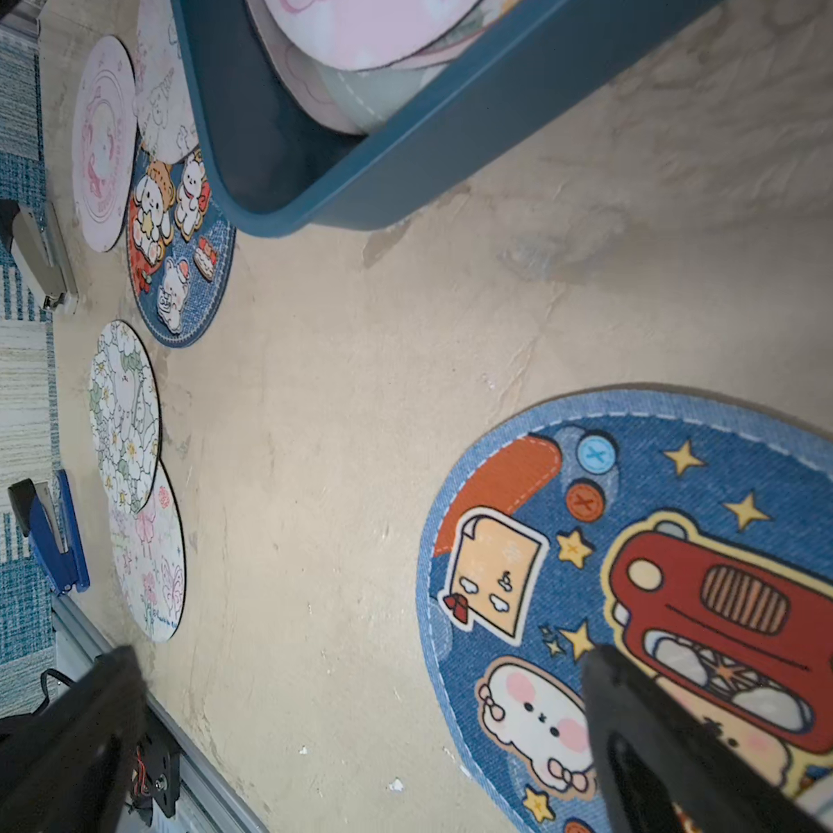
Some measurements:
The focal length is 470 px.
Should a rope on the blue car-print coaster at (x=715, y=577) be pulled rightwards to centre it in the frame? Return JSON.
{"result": "no"}
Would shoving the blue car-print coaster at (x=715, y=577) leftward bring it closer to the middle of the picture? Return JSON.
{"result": "yes"}
